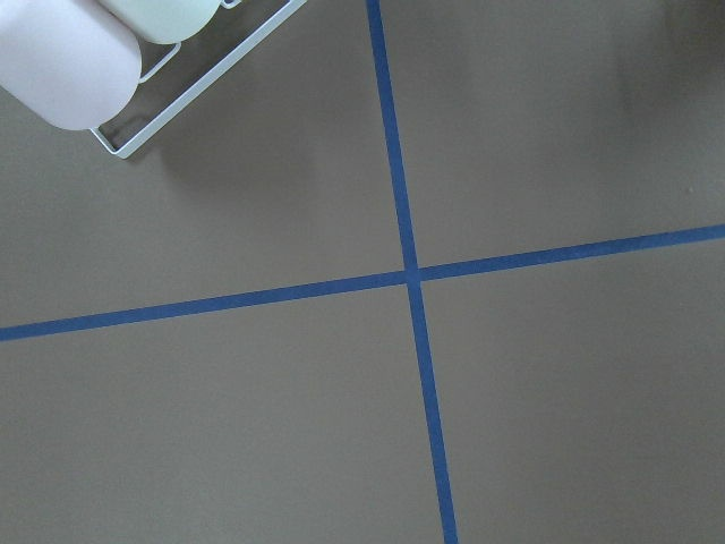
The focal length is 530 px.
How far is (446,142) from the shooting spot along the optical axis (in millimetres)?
390

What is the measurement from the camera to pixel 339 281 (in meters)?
0.392

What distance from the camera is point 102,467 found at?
0.400m

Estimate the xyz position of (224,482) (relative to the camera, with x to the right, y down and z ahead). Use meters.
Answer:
(-0.103, 0.155, 0.395)

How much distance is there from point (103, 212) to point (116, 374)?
12.4 cm

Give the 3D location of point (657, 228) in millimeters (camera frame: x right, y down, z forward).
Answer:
(213, -34, 380)

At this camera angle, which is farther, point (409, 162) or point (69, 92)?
point (409, 162)

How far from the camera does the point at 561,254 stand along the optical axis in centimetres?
38.4

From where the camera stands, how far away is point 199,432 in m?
0.396

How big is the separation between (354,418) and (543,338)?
150 millimetres

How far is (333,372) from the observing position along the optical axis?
1.285 ft

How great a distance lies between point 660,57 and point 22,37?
409 mm

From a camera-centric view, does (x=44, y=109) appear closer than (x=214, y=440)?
Yes

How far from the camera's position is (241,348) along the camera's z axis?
0.396 meters

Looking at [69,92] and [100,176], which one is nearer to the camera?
[69,92]

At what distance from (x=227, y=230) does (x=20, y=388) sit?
0.202m

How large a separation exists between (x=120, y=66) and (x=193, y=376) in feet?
0.718

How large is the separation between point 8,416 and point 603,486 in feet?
1.476

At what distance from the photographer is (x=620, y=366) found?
0.380 m

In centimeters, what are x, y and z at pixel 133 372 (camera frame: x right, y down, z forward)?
(-17.5, 7.4, 40.0)

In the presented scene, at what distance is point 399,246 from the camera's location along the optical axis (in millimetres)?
391
